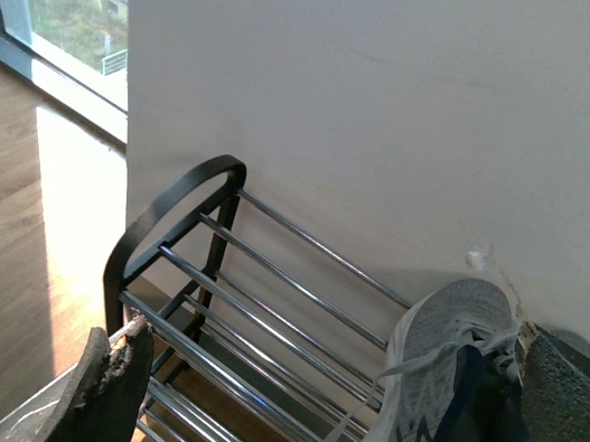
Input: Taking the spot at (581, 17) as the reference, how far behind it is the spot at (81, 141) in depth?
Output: 92.5 centimeters
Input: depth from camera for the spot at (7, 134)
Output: 116.3 centimeters
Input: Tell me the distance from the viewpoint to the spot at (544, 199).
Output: 37.8 centimeters
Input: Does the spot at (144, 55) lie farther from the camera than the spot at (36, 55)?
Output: nope
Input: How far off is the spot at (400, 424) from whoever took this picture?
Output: 30.3 centimeters
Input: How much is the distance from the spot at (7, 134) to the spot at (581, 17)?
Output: 128.1 centimeters
